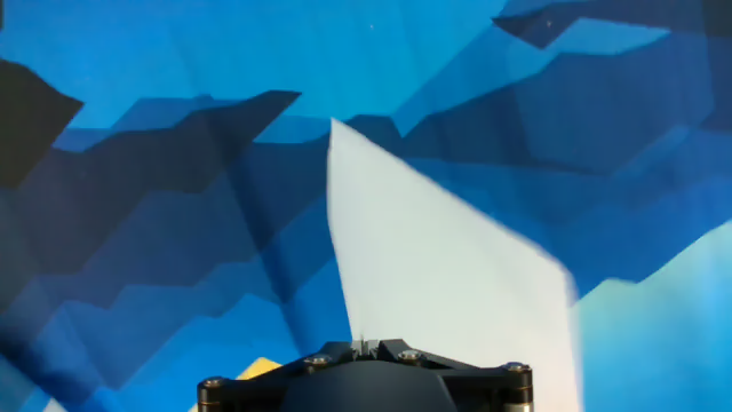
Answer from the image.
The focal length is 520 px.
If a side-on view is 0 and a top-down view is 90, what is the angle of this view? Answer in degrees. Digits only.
76
